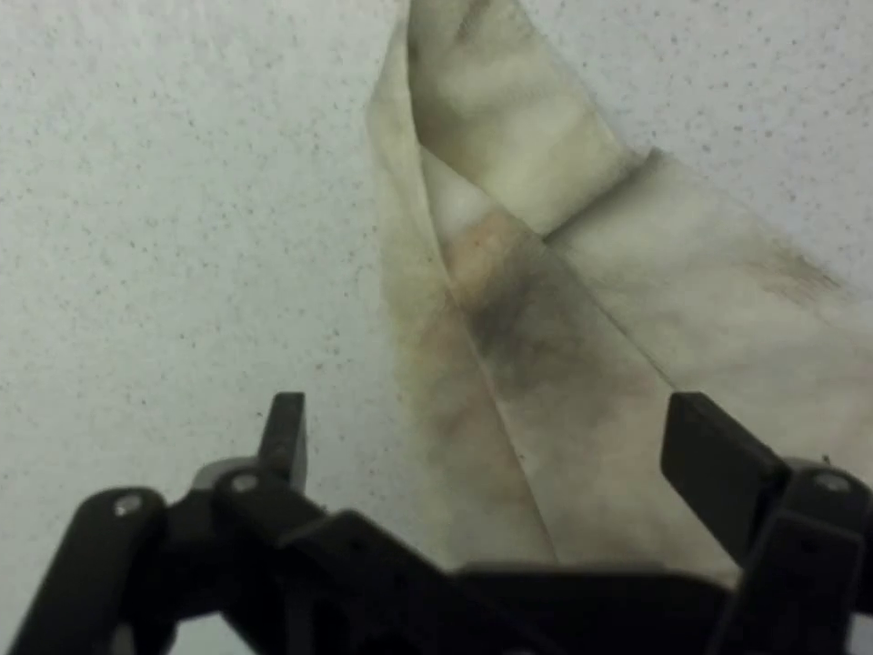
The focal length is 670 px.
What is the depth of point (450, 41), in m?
0.254
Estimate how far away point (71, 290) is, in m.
0.310
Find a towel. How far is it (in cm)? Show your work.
Pixel: (587, 363)
Endpoints: (432, 508), (704, 179)
Span in the image = sqrt((704 - 432)^2 + (508 - 179)^2) = 427 px
Actual span ≈ 17.2 cm
Depth = focal length * actual span / span in the image = 670 * 17.2 / 427 = 27.0 cm
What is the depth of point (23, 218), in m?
0.309
